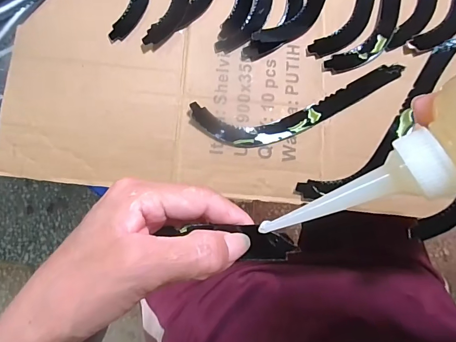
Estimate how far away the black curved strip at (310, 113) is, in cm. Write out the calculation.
Opposite edges: (189, 115), (402, 73)
Physical span: about 20.7 cm
Span in the image = sqrt((402 - 189)^2 + (115 - 73)^2) = 217 px
Focal length: about 350 px
Depth = focal length * physical span / span in the image = 350 * 20.7 / 217 = 33.4 cm
